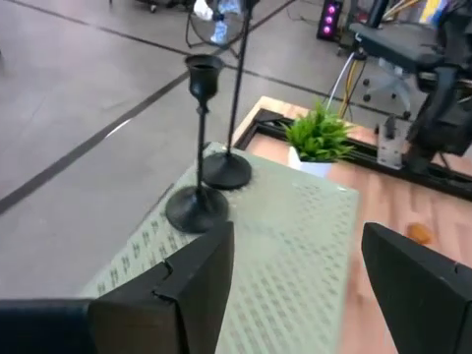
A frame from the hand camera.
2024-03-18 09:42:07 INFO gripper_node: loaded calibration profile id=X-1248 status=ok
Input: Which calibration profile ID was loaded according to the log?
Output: The loaded calibration profile ID was X-1248.
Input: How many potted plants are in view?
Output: There is one potted plant.
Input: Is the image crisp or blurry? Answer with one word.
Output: Blurry
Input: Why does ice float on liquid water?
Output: Ice floats because it is less dense than liquid water.
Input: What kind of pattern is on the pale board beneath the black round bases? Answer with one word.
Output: Dotted
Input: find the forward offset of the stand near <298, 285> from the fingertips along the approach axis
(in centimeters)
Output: 16.0 centimeters
